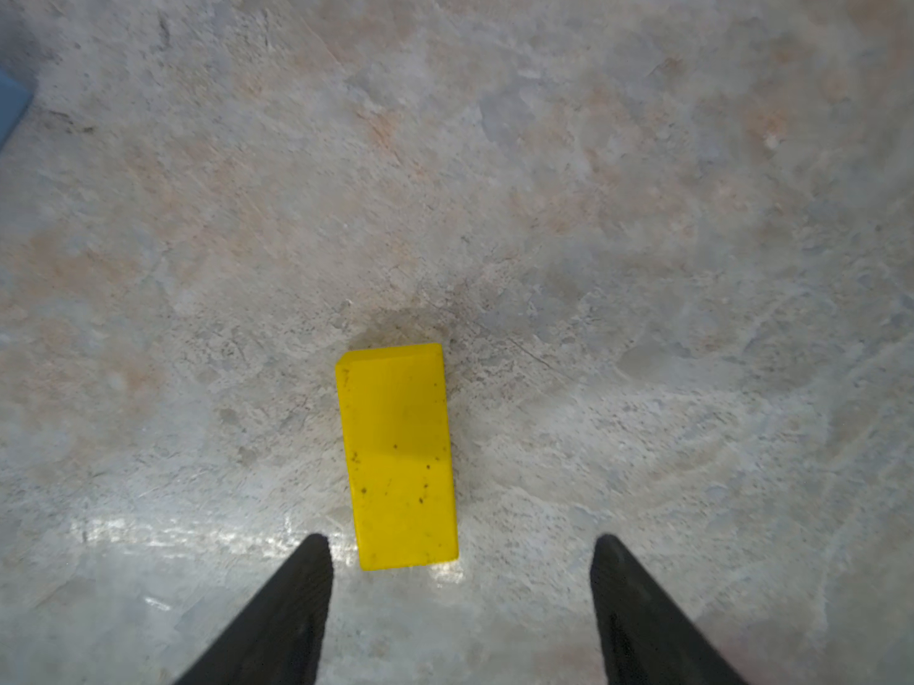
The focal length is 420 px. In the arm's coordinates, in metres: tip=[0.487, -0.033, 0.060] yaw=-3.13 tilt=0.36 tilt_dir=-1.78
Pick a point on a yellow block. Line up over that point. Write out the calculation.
Yellow block: at (400, 458)
Where the gripper would land: (459, 489)
Error right in the image ~ -0.018 m
Error up in the image ~ 0.010 m
Image right, in the arm's axes = (cos(yaw), sin(yaw)) = (cos(-3.13), sin(-3.13)) = (-1.000, -0.012)
Image up, in the arm's axes = (-sin(yaw), cos(yaw)) = (0.012, -1.000)
Move = error right * image right + error up * image up = -0.018 * (-1.000, -0.012) + 0.010 * (0.012, -1.000) = (0.018, -0.010) m
Goal = tip + move = (0.487, -0.033) + (0.018, -0.010) = (0.505, -0.043) m
Length of the move = sqrt(0.018**2 + (-0.010)**2) = 0.021 m
Lined up before the move (within 0.02 m)? 0.021 >= 0.02, so no
